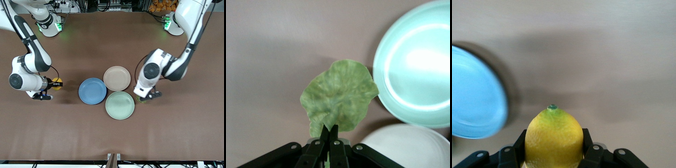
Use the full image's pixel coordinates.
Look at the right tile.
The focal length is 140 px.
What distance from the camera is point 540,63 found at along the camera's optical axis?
0.743ft

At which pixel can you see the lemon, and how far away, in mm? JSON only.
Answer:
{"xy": [553, 138], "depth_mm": 114}

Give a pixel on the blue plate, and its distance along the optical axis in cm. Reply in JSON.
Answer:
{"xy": [475, 101], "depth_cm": 27.1}

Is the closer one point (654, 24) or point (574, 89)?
point (654, 24)

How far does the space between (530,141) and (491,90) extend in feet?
0.57

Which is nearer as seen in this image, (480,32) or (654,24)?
(654,24)

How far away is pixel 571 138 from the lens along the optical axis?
0.385ft

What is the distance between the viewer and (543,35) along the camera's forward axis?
20.8 centimetres

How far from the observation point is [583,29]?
19.6cm

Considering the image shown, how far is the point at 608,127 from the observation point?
0.26 m

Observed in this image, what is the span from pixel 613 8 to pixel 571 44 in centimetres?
7.4

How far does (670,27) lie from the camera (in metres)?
0.18

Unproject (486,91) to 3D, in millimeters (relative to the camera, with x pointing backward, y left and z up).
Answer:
(-256, 149, -13)

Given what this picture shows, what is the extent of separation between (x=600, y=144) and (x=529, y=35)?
9.73 inches

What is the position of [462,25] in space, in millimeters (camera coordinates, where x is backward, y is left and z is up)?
(-218, 166, 96)

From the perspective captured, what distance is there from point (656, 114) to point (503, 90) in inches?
11.10

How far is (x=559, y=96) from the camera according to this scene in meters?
0.25

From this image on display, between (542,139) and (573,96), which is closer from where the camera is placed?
(542,139)

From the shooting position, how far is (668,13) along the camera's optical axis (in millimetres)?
175
